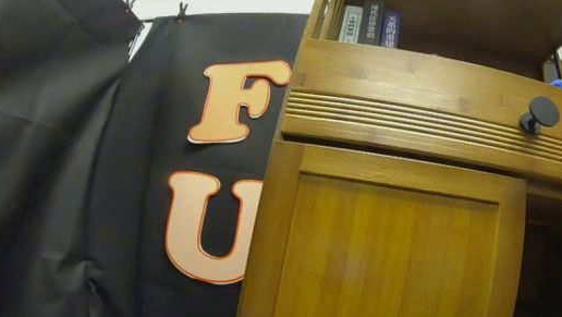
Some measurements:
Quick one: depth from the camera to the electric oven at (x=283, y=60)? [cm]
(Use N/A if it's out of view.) N/A
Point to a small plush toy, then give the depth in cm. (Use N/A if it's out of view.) N/A
